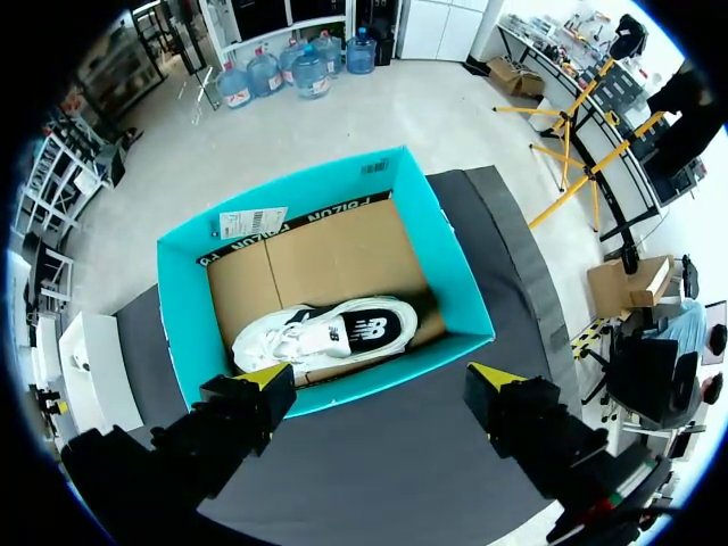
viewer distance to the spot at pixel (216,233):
0.31 metres
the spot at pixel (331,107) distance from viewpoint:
1.47 metres
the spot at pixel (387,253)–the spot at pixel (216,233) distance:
0.29 metres
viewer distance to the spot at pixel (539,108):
1.44 metres
